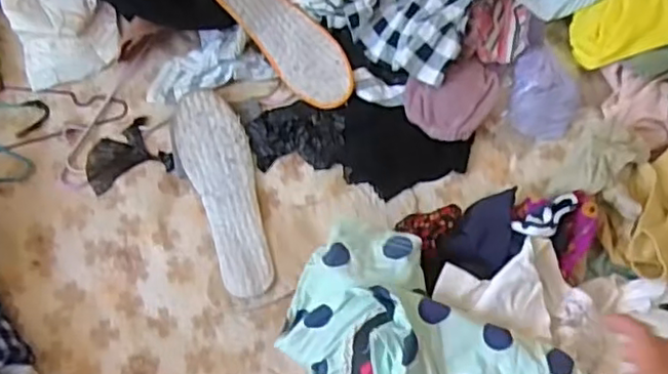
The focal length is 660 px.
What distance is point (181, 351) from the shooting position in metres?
0.689

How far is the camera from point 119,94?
803 millimetres

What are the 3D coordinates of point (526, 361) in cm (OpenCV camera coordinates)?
(16.5, 14.9, 56.2)

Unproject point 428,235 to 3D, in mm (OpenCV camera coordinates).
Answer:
(93, 48, 649)

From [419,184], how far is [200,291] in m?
0.270

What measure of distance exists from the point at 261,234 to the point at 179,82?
0.228m

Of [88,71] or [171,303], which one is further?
[88,71]

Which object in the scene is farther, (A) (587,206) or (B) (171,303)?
(B) (171,303)

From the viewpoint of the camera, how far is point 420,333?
0.554 metres

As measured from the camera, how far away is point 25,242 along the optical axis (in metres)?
0.736

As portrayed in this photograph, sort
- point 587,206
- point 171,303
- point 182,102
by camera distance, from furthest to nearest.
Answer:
point 182,102
point 171,303
point 587,206

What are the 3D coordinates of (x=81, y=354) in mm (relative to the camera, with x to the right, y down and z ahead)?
(-265, 175, 694)

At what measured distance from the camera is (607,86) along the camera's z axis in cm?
76.3

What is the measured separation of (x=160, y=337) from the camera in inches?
27.39

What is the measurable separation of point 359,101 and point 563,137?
242 mm

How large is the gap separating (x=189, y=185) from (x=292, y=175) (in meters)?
0.120

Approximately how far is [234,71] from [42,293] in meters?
0.332

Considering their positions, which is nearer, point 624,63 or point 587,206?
point 587,206

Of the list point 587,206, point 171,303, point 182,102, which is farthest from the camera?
point 182,102

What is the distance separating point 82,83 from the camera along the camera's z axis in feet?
2.649

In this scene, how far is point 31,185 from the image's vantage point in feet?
2.511

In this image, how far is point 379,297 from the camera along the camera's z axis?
0.569 metres

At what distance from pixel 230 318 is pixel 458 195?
285mm
